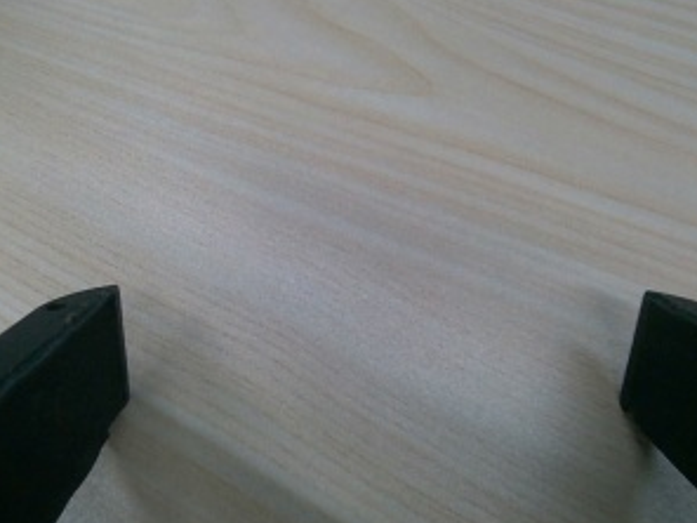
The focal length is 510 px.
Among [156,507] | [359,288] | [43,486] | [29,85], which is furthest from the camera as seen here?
[29,85]

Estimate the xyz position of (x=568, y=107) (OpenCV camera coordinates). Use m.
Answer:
(0.055, -0.039, 0.131)

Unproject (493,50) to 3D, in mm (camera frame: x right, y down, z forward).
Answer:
(39, -57, 139)

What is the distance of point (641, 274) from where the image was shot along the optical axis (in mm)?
111

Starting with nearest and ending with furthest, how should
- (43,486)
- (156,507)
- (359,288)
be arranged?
(43,486), (156,507), (359,288)

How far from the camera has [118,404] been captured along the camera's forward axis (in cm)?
8.7

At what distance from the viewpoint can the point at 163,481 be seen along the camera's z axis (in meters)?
0.088

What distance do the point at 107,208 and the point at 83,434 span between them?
60 millimetres

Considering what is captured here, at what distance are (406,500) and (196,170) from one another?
3.27 inches

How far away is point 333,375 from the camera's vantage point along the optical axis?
0.098 m

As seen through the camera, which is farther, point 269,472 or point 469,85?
point 469,85

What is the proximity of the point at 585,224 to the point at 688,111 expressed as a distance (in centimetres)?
4.6

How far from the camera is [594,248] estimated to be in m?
0.113

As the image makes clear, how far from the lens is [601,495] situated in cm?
9.1

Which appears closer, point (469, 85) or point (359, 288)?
point (359, 288)

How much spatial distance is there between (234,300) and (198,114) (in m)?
0.052

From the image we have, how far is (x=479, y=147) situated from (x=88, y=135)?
0.095 metres

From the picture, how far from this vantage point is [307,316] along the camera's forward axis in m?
0.103

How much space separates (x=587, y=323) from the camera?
0.105 metres

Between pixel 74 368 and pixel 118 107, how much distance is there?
84mm

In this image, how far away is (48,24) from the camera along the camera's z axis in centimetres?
13.9

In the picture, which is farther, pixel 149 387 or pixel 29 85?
pixel 29 85

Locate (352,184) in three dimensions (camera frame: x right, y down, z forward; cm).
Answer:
(0.1, -1.8, 11.8)
